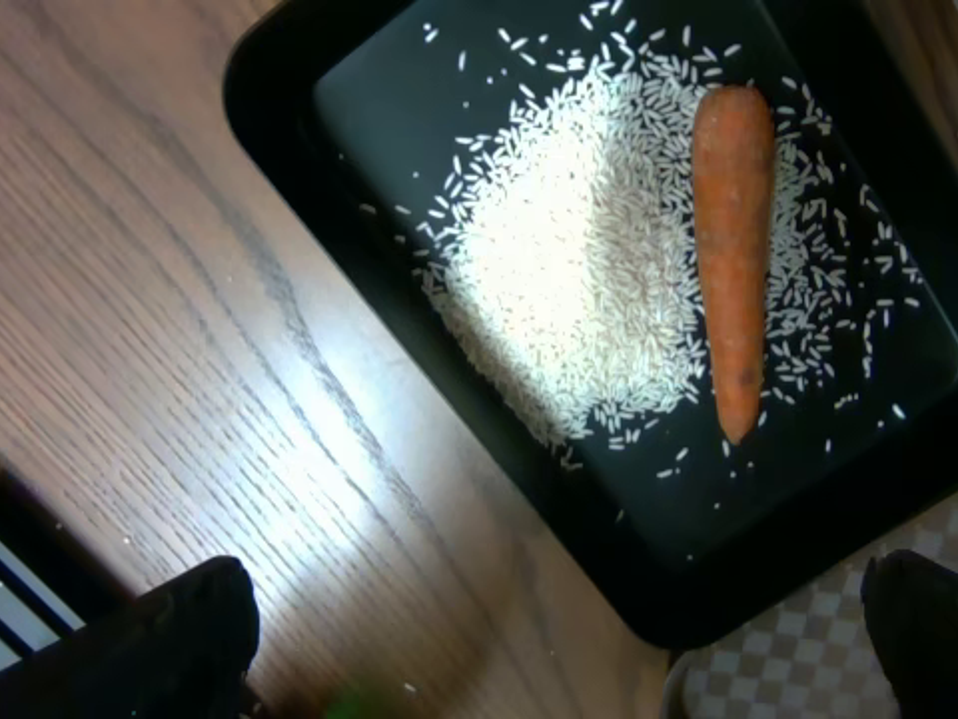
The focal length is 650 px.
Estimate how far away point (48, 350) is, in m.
0.260
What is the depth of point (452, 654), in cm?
29.8
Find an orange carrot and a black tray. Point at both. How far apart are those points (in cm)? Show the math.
Orange carrot: pixel (735, 120), depth ≈ 21.6 cm
Black tray: pixel (344, 92), depth ≈ 23.8 cm
Offset across the image ≈ 13.9 cm
Depth offset = 23.8 - 21.6 = 2.2 cm
Distance = sqrt(offset across the image^2 + depth offset^2) = sqrt(13.9^2 + 2.2^2) = 14.1 cm
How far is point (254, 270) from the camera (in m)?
0.255
